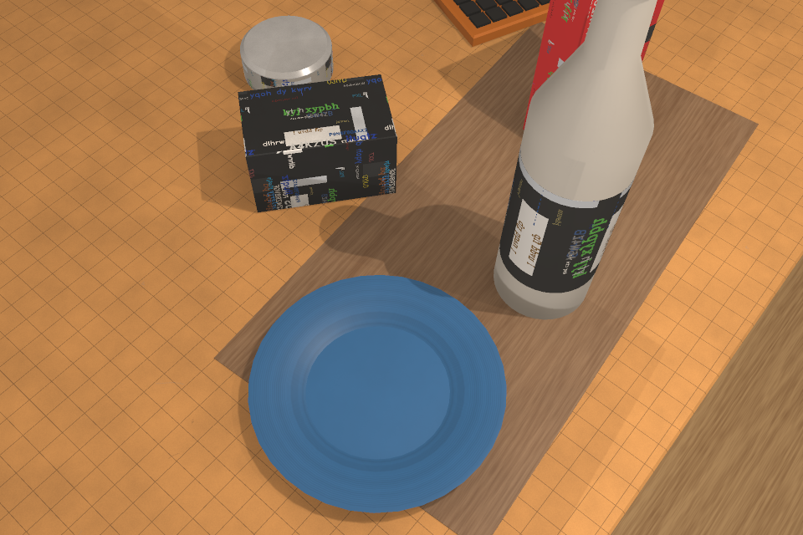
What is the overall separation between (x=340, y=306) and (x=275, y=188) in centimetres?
11.6

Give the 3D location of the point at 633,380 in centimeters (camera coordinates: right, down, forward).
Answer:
(17.3, 8.5, 59.6)

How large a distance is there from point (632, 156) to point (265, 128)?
0.964ft

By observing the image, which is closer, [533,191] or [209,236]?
[533,191]

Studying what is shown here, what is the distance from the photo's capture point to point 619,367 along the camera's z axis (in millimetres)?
602

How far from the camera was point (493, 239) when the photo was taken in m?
0.663

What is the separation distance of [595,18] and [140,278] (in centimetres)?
40.3

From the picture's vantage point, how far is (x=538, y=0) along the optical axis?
807 mm

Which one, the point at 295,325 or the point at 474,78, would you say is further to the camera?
the point at 474,78

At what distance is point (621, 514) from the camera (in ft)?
1.777

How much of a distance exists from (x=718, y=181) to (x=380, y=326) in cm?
33.2

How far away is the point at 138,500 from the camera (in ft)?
1.772

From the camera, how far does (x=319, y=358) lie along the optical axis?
0.596 m

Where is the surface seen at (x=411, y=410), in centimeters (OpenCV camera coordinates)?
(0.8, 10.3, 57.5)

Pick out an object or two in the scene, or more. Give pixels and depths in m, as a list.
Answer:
- plate [377, 394]: 0.581 m

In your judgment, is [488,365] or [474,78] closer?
[488,365]

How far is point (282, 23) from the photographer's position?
0.752 m

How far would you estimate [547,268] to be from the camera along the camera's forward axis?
56.4 cm
